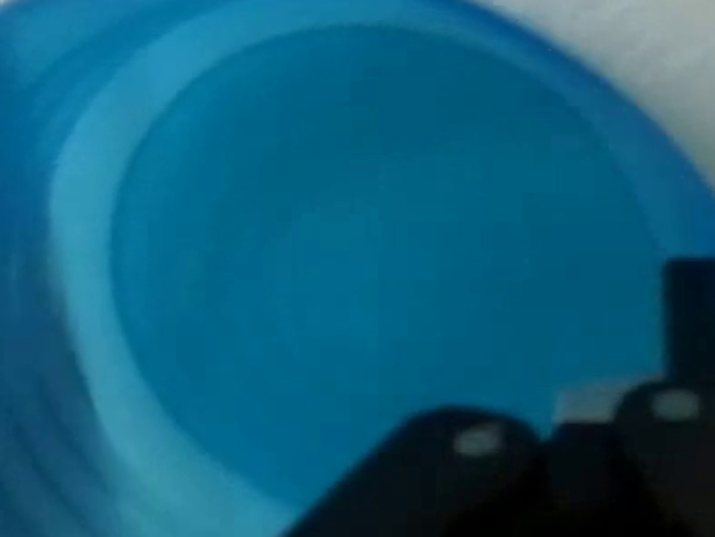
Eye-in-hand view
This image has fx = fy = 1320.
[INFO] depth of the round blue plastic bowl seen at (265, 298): 8.2 inches.
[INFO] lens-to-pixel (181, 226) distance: 8.2 inches.
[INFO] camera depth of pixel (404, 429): 4.9 inches.
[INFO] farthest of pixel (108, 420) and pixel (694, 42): Pixel (108, 420).
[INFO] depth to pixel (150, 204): 8.1 inches.
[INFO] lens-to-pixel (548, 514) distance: 4.6 inches.
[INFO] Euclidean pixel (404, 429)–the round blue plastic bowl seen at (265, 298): 3.5 inches.
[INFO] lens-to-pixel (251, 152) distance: 7.8 inches.
